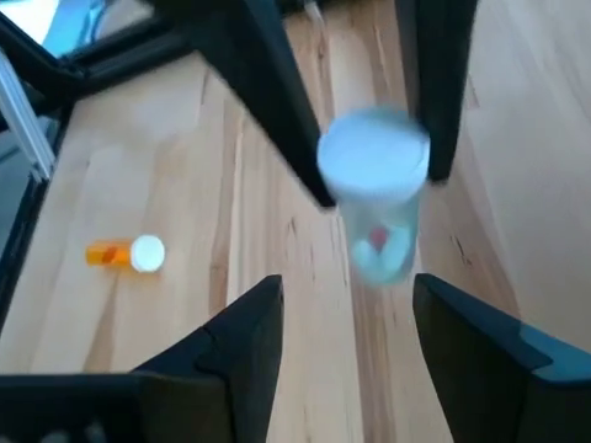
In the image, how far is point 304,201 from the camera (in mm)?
280

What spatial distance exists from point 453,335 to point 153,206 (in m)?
0.307

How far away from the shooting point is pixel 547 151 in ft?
0.730

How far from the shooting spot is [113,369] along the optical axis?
28.6cm

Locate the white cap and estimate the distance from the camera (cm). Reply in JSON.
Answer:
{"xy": [373, 153], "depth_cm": 8.0}

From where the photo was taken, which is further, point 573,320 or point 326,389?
point 326,389

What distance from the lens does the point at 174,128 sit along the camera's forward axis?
37.9cm

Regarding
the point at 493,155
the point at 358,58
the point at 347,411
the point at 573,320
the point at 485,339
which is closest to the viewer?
the point at 485,339

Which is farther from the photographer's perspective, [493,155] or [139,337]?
[139,337]

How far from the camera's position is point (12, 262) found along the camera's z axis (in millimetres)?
392

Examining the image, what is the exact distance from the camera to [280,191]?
294 millimetres

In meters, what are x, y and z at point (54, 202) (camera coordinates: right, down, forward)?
(-0.239, -0.019, 0.408)

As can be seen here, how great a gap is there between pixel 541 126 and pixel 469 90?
0.054 metres

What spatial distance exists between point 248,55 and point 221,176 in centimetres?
25.6

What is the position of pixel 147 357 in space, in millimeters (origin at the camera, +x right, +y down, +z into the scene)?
(-102, 94, 279)

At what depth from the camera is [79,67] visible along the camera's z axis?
463 mm

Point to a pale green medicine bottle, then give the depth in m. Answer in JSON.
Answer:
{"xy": [383, 247], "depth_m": 0.095}

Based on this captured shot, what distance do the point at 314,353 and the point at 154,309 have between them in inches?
5.15

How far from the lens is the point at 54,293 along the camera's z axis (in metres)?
0.348
